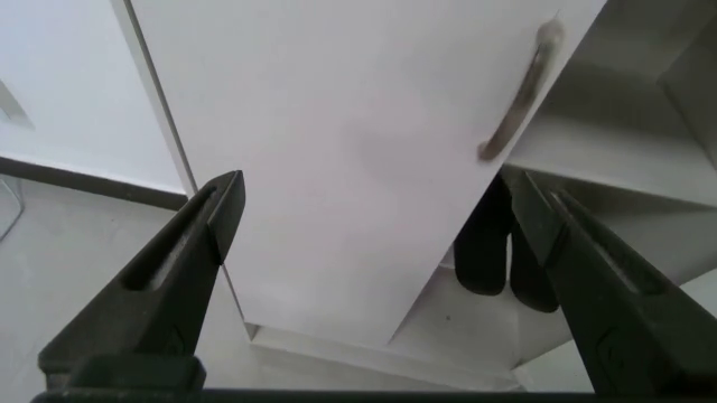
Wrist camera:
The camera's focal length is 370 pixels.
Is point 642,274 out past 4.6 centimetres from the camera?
Yes

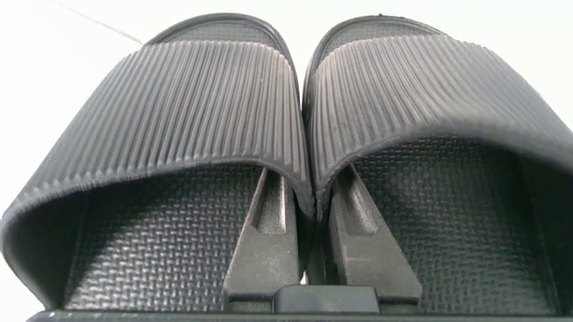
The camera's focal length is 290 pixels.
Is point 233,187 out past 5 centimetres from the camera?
Yes

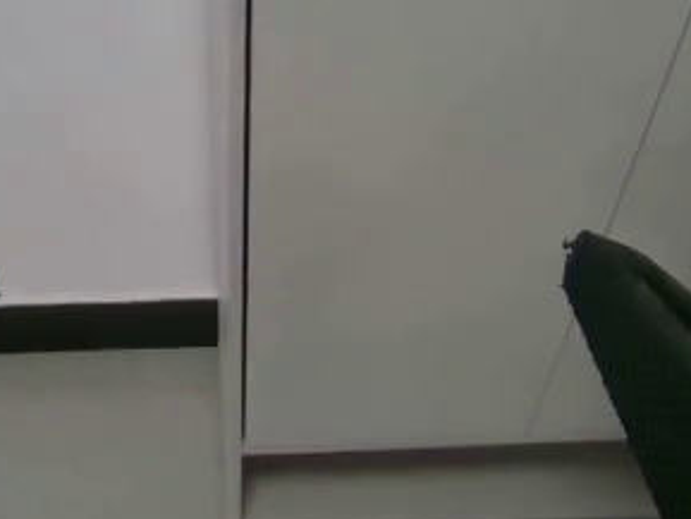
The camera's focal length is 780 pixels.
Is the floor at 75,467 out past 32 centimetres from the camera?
Yes

